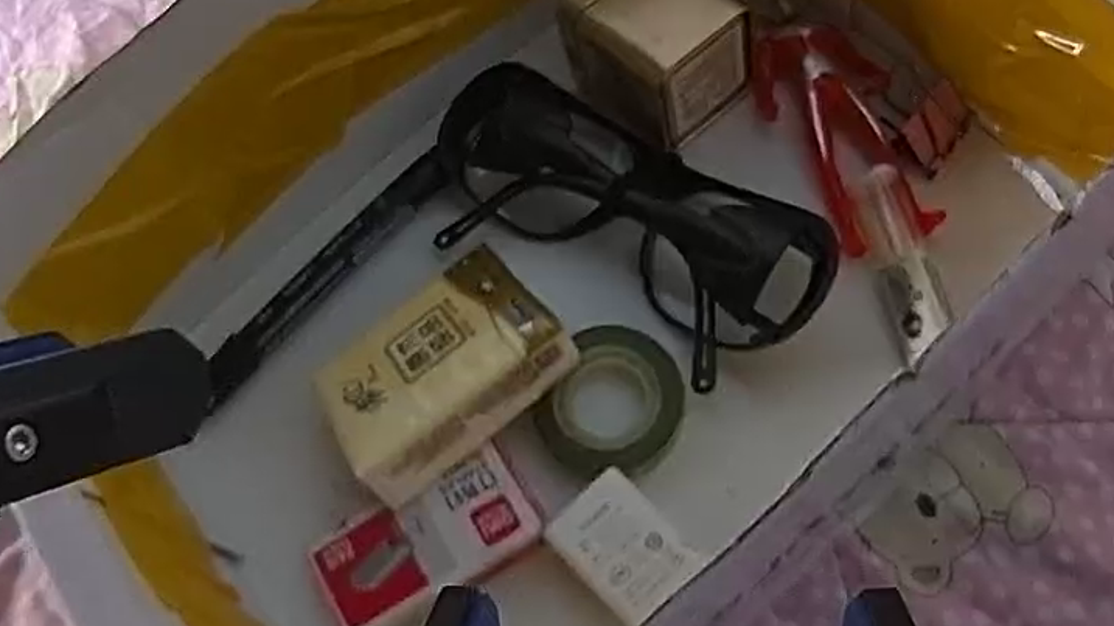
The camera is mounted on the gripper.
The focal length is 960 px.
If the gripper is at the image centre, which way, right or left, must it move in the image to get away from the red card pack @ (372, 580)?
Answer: right
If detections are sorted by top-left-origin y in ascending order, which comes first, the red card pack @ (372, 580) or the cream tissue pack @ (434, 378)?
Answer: the cream tissue pack
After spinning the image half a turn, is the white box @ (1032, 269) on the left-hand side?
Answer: yes
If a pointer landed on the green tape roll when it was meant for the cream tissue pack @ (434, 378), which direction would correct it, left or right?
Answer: left
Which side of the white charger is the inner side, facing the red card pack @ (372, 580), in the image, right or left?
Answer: left
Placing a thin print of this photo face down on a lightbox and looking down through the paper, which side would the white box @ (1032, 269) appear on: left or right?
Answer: left
